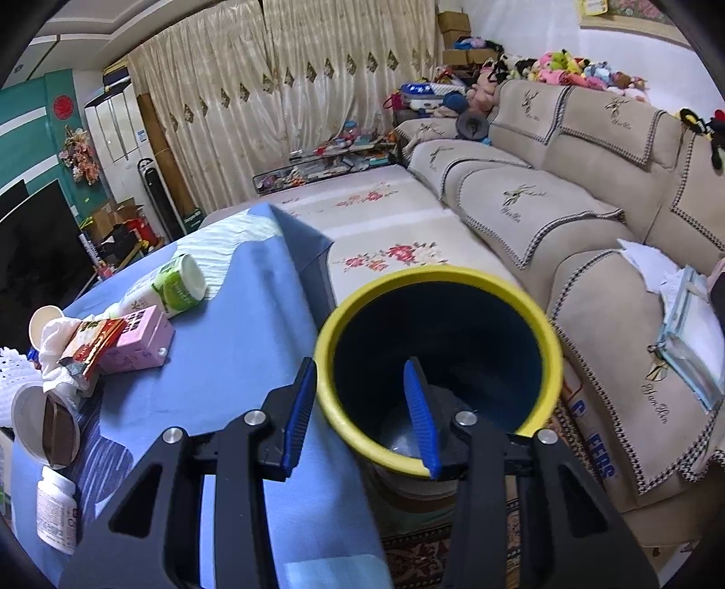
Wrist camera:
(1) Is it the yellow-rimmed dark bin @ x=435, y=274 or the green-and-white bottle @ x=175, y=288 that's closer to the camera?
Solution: The green-and-white bottle.
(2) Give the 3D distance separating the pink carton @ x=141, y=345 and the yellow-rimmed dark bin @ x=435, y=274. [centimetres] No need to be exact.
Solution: About 32 cm.
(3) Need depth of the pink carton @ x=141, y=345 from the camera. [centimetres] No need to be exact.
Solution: About 19 cm.
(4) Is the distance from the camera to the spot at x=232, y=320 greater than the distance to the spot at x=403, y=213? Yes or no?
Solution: No.
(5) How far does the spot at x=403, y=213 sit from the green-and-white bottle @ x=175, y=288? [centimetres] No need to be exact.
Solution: About 141 cm.
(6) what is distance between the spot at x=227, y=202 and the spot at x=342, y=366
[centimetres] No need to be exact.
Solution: About 284 cm.
